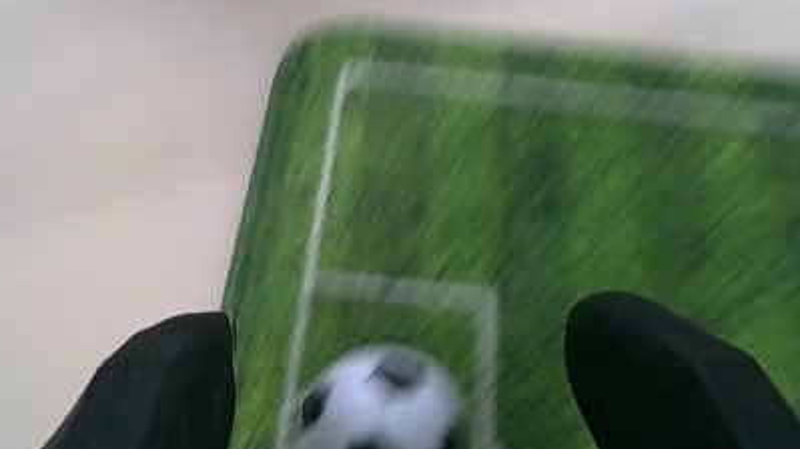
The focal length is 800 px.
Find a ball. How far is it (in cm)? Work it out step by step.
Pixel: (377, 441)
Edges: (297, 439), (458, 439)
Span in the image = 458 - 297 = 161 px
Real span ≈ 2.1 cm
Depth = focal length * real span / span in the image = 800 * 2.1 / 161 = 10.4 cm
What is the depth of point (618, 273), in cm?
13.3
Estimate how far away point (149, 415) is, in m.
0.071
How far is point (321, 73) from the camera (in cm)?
15.3
